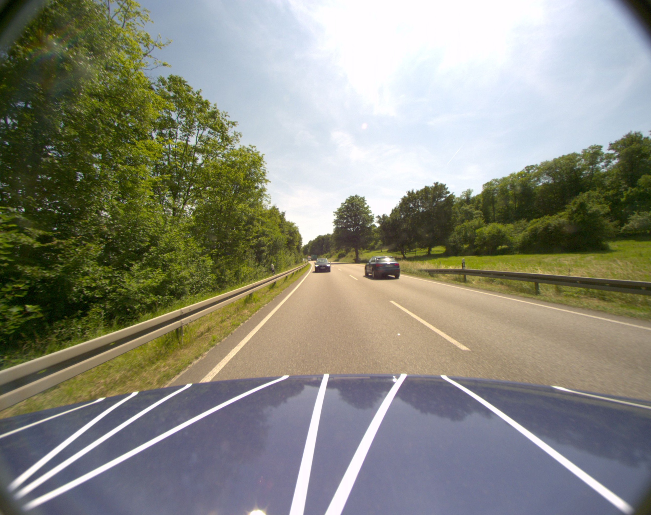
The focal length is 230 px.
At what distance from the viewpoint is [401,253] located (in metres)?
79.5

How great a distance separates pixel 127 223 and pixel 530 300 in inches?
518

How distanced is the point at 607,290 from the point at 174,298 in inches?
535

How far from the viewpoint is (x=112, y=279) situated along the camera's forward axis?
573 cm

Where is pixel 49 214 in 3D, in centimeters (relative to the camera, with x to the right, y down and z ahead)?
(-597, -98, 493)

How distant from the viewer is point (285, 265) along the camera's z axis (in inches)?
1304

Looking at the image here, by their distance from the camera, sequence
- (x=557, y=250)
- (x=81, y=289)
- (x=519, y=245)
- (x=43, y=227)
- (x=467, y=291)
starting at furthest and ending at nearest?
1. (x=519, y=245)
2. (x=557, y=250)
3. (x=467, y=291)
4. (x=81, y=289)
5. (x=43, y=227)

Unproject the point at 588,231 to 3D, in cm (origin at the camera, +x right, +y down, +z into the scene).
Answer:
(3815, -410, 3333)

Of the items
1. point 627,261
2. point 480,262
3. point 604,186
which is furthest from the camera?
point 604,186

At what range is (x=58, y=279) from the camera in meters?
4.70

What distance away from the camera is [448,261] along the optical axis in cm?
3920

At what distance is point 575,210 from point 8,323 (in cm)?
5284

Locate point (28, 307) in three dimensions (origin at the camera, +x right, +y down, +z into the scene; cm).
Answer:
(-651, 104, 500)

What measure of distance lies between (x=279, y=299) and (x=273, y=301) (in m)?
0.52

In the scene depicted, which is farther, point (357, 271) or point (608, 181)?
point (608, 181)

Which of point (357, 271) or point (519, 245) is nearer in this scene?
point (357, 271)

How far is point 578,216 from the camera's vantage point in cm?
3314

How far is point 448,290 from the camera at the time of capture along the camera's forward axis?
1033cm

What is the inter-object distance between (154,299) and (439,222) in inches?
2240

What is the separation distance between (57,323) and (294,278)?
45.5ft

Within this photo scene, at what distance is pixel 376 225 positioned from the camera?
6359cm

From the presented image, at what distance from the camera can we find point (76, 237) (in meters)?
5.19

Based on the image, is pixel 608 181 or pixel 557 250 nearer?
pixel 557 250
